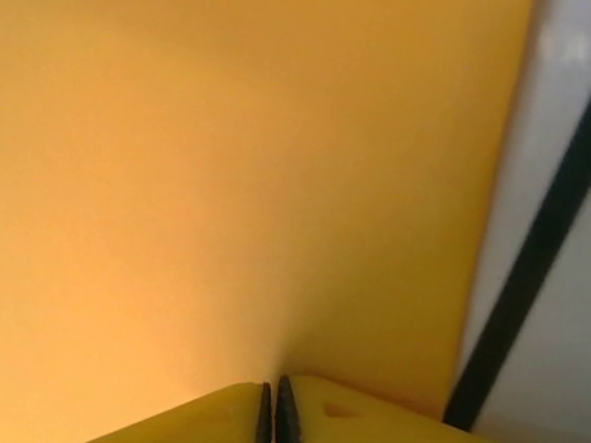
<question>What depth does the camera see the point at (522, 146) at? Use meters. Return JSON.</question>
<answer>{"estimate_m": 0.069}</answer>
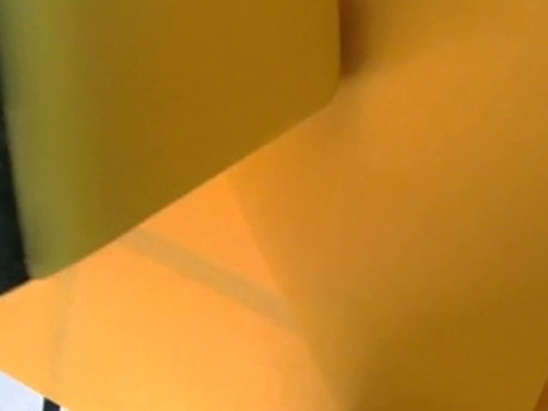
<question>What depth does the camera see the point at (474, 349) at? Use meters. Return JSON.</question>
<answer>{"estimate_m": 0.084}</answer>
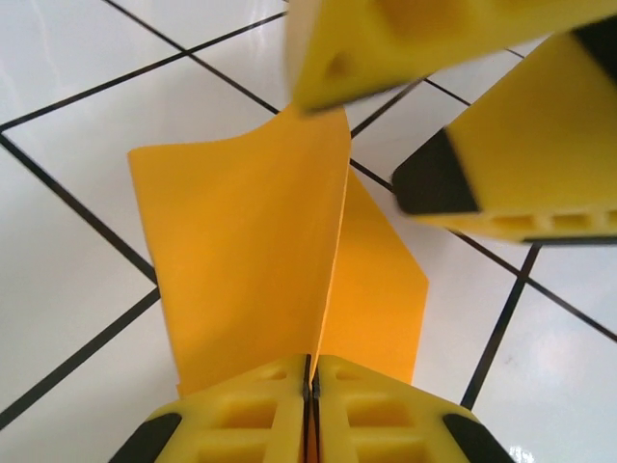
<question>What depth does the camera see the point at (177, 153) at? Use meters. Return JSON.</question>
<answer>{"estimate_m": 0.161}</answer>
